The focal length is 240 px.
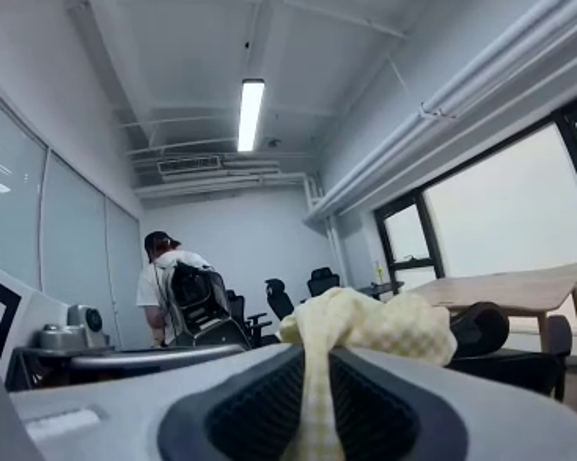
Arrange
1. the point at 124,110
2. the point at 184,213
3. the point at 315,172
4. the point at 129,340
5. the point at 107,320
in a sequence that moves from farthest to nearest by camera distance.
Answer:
the point at 315,172 > the point at 184,213 > the point at 124,110 > the point at 129,340 > the point at 107,320

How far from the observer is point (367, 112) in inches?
113.53

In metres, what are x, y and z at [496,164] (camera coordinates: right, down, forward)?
(1.983, -0.643, 1.757)

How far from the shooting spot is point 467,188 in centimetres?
212.2

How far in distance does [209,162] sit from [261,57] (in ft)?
6.463

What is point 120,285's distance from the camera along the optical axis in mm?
2701

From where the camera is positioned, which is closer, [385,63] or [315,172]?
[385,63]

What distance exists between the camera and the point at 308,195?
13.995 ft

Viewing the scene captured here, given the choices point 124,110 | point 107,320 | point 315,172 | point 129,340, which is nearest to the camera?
point 107,320

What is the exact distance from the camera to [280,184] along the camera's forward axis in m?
4.647

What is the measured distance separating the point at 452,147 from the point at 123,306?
415.8 cm

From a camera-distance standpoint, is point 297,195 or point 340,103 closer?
point 340,103

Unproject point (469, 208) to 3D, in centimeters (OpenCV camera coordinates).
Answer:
(194.2, -23.9, 214.3)

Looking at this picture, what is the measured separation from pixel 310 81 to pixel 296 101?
16.15 inches

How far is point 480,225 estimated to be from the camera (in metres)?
2.039

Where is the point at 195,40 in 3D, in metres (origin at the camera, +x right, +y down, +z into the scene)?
(-1.057, -2.072, 2.132)

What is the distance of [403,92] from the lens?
7.257ft

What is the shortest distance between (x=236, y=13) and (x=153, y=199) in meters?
3.326

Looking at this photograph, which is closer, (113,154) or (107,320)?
(107,320)

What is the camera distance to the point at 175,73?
250.4 cm

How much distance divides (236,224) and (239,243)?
35.5 cm

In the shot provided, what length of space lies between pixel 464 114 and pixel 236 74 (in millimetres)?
2644

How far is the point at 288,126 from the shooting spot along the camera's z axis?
3.793 metres
